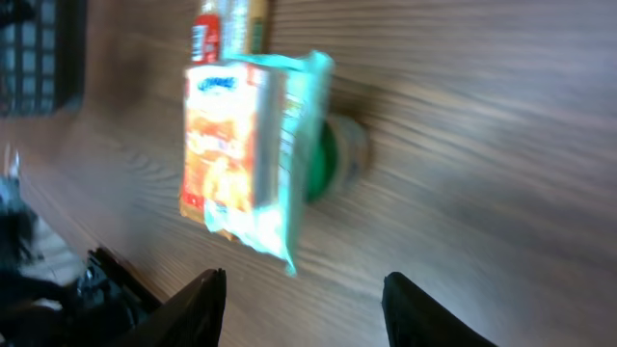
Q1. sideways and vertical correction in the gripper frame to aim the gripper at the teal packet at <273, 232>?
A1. Move 2.0 centimetres to the left and 4.0 centimetres down.

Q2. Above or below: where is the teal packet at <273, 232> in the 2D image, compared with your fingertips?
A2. The teal packet at <273, 232> appears above the fingertips in the 2D image.

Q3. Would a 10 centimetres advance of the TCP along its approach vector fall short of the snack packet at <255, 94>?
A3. no

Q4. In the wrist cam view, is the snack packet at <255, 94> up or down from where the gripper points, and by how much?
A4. Just 4.3 centimetres up.

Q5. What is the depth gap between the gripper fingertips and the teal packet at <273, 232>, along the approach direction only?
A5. 8.3 centimetres or so.

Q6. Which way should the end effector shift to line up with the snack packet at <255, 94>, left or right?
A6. Left.

